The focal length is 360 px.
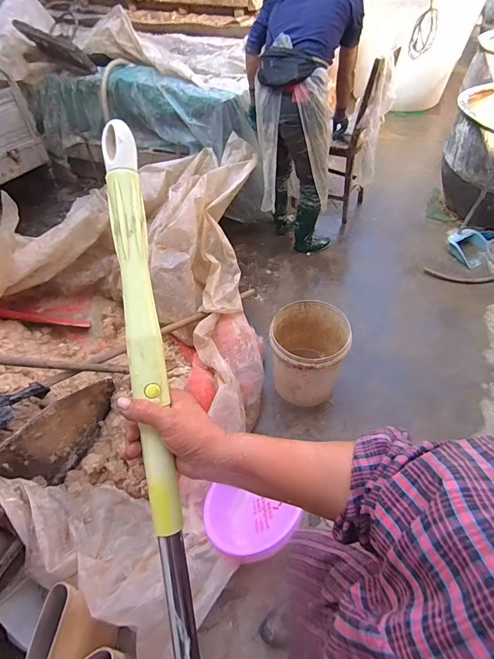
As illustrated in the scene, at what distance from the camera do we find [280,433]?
154.2 cm

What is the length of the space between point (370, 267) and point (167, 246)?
4.219 ft

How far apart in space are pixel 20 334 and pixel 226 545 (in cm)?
145.4

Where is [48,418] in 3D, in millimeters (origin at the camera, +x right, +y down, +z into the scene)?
(-683, 305, 1241)

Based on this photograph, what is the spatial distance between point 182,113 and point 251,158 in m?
0.498

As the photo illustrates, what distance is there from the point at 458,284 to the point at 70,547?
7.879 feet

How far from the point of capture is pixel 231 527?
3.982ft

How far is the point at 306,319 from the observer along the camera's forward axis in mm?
1578

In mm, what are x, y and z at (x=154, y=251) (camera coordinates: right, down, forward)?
(-429, -362, 1681)

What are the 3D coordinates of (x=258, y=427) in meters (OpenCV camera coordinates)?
(0.051, 0.422, 1.553)

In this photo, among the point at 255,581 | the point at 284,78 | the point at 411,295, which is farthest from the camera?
the point at 411,295

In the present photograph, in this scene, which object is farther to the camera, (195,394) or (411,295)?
(411,295)

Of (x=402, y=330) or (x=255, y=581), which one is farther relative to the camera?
(x=402, y=330)

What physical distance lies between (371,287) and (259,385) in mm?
1029

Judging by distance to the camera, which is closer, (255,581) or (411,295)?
(255,581)

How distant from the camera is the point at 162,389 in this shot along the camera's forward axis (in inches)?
13.99

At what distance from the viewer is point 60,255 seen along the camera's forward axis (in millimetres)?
1967

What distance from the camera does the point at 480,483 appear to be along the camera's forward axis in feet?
0.659

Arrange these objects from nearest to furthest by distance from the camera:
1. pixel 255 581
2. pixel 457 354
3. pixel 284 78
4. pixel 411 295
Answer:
pixel 255 581 < pixel 284 78 < pixel 457 354 < pixel 411 295

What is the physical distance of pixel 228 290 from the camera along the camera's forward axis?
5.821 feet

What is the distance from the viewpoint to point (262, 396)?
1620 millimetres

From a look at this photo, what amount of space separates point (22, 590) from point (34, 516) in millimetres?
242

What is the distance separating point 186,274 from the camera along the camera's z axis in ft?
5.455
